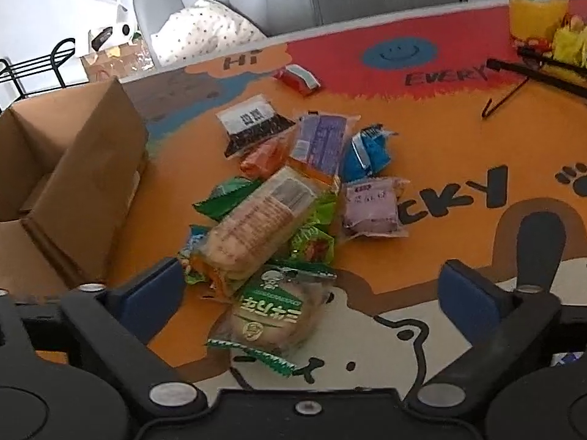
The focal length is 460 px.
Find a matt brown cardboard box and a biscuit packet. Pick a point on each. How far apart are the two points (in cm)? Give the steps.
Matt brown cardboard box: at (73, 209), depth ≈ 29.6 cm
Biscuit packet: at (276, 309), depth ≈ 26.2 cm
Gap across the image ≈ 15.9 cm
Depth gap = 29.6 - 26.2 = 3.4 cm
Straight-line distance = sqrt(gap across the image^2 + depth gap^2) = sqrt(15.9^2 + 3.4^2) = 16.3 cm
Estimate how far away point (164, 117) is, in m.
0.538
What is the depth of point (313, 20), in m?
1.059
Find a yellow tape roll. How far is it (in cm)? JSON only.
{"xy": [538, 11], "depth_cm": 46.9}
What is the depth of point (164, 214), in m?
0.390
